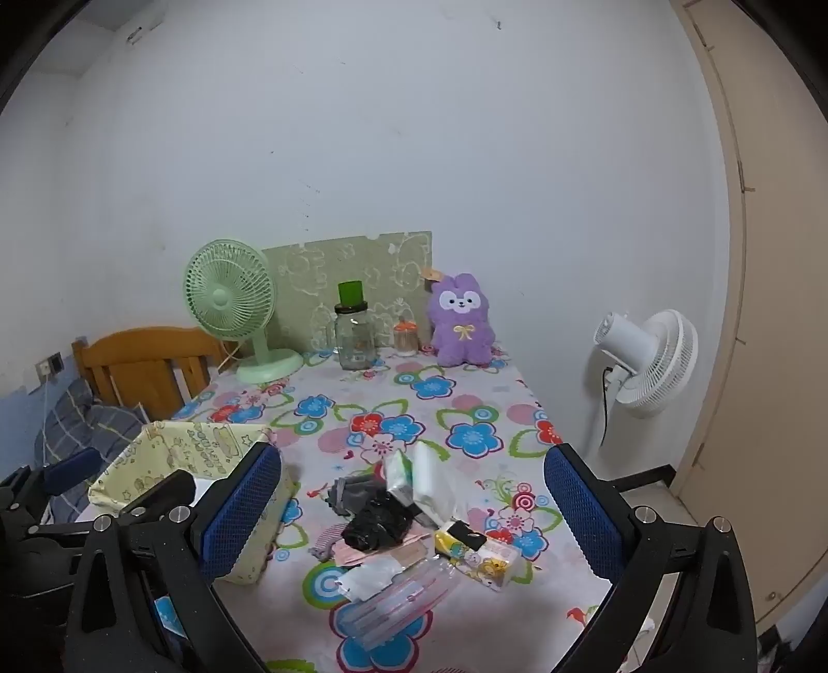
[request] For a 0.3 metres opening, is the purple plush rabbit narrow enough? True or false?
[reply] true
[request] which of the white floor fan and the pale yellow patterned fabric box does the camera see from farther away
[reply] the white floor fan
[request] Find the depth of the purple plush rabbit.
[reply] 0.680 metres
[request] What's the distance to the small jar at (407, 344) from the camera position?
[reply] 0.742 metres
